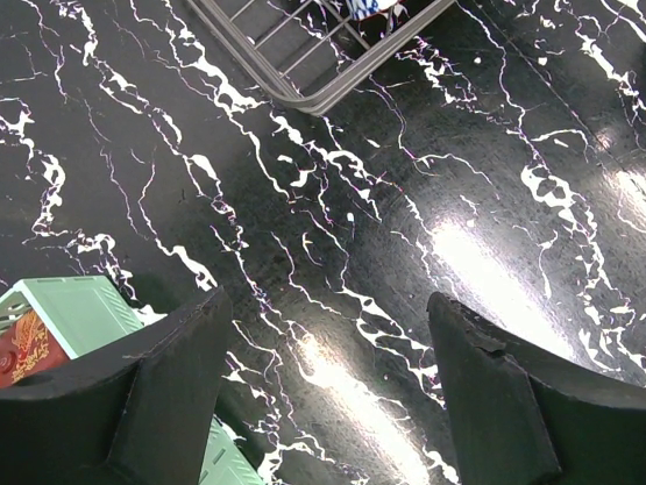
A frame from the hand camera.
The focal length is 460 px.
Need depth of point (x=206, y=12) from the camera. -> It's about 367 millimetres away.
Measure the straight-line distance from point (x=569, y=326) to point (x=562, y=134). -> Close to 144 millimetres.
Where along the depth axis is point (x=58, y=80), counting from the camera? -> Its depth is about 377 millimetres.
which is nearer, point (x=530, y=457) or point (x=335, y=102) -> Point (x=530, y=457).
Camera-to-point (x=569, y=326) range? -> Roughly 327 millimetres.
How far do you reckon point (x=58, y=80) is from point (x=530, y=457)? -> ~428 millimetres
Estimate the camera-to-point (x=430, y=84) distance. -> It's 346 millimetres away.
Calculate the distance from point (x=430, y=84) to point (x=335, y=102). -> Around 74 millimetres, point to point.
